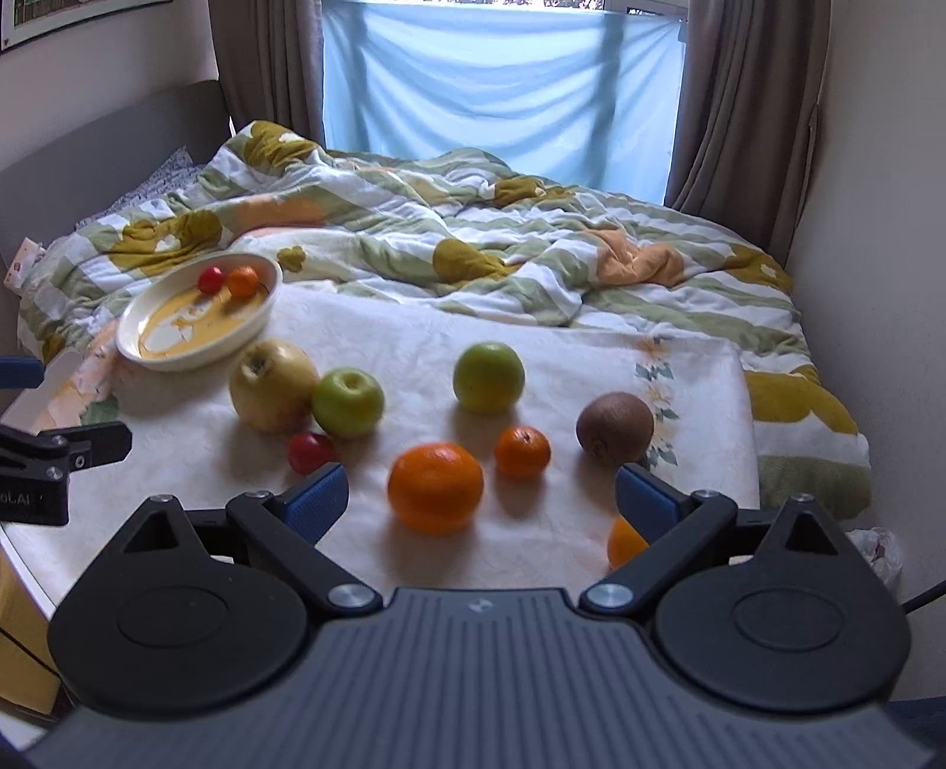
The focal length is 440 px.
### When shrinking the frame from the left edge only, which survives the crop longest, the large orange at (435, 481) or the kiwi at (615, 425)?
The kiwi.

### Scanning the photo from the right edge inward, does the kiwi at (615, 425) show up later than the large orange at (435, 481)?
No.

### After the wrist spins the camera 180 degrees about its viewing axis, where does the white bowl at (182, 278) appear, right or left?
Right.

